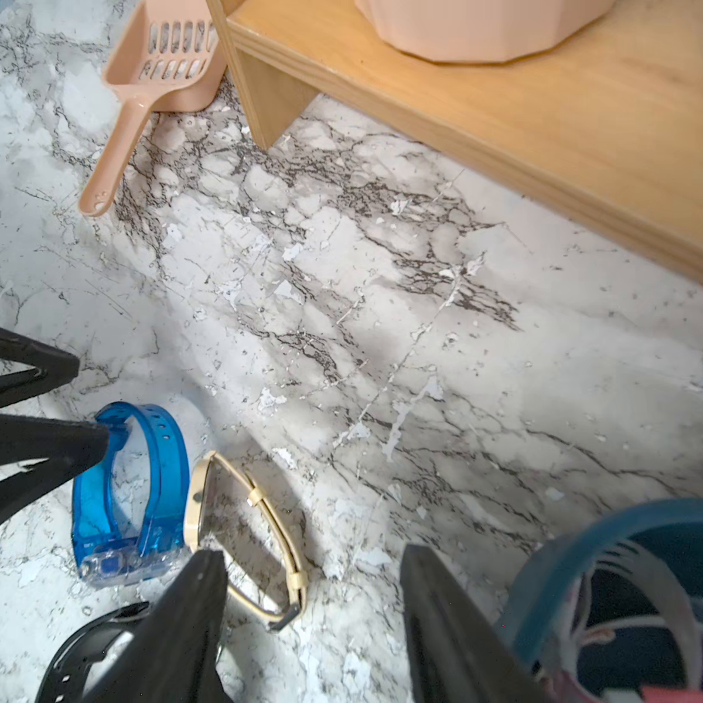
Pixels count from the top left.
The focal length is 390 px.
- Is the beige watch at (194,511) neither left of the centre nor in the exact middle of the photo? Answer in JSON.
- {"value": "no"}
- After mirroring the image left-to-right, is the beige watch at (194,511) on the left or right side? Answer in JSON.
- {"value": "right"}
